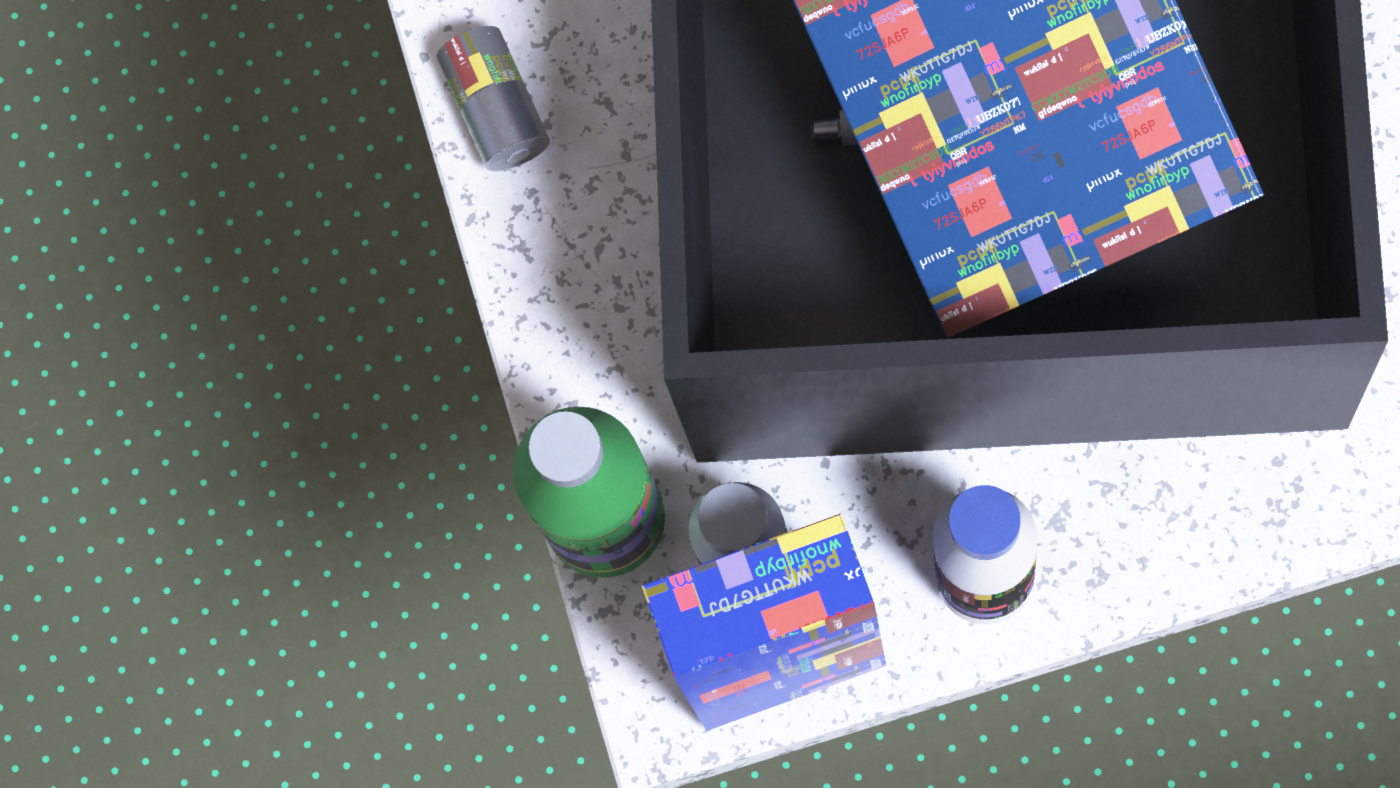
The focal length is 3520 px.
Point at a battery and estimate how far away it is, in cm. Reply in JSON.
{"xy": [493, 98], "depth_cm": 165.1}
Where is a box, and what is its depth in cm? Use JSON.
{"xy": [768, 623], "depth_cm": 144.3}
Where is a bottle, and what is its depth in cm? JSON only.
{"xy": [589, 491], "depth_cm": 150.1}
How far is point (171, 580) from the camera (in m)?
2.391
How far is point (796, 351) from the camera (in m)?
1.471
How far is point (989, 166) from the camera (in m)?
1.535
